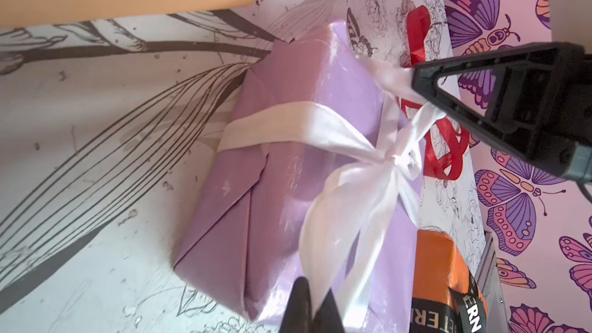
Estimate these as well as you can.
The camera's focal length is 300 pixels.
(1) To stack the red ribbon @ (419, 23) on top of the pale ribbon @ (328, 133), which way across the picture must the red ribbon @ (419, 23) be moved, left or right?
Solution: left
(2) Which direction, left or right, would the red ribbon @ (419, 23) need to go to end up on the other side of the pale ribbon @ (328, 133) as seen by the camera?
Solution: left
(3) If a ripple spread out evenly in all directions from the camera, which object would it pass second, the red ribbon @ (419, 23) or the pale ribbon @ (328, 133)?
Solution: the red ribbon
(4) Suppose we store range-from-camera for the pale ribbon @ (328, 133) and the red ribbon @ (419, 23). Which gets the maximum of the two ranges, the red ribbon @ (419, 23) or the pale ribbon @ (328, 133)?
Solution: the red ribbon
